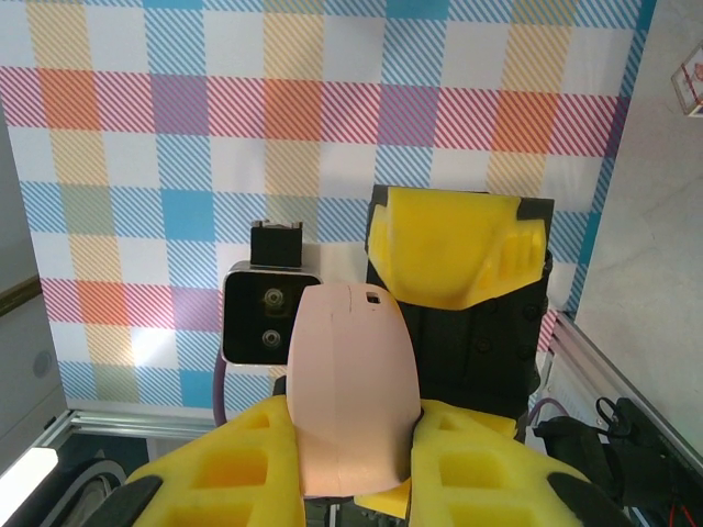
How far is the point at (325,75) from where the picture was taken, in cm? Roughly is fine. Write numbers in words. sixty-four centimetres
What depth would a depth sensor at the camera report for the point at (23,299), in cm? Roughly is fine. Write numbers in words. two hundred one centimetres
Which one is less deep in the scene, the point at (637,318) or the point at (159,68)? the point at (637,318)
